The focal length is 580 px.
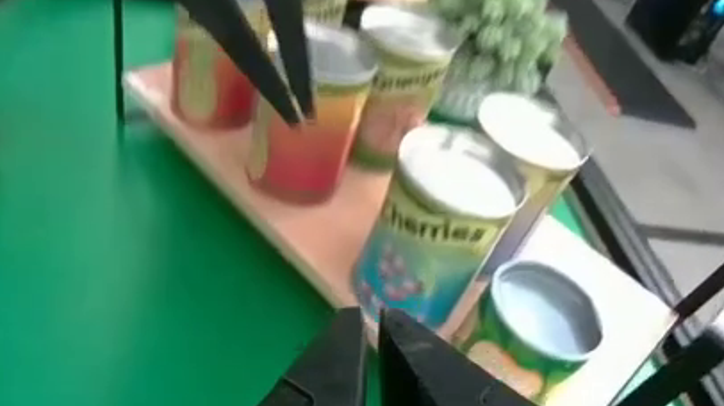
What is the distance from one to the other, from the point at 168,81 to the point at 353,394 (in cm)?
42.9

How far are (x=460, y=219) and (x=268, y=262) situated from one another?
172mm

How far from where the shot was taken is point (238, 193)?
379 millimetres

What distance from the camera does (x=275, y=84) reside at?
19.5cm

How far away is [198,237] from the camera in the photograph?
40.1 cm

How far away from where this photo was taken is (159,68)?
0.466 meters

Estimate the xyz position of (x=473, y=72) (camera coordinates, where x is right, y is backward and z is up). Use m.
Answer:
(0.099, -0.537, 0.116)

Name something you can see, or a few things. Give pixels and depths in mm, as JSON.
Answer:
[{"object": "cans", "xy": [418, 259], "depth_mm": 293}]

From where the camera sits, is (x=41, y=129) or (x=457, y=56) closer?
(x=41, y=129)

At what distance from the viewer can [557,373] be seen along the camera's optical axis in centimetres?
28.6

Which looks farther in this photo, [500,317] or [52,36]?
[52,36]

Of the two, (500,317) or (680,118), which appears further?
(680,118)

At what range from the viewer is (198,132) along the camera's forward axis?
416 mm

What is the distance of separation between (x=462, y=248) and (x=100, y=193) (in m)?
0.266

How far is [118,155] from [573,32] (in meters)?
3.314

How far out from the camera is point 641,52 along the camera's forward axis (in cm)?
337.7

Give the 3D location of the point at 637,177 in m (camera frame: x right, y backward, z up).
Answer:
(1.069, -2.341, 0.097)

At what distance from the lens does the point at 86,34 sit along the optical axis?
0.549 m
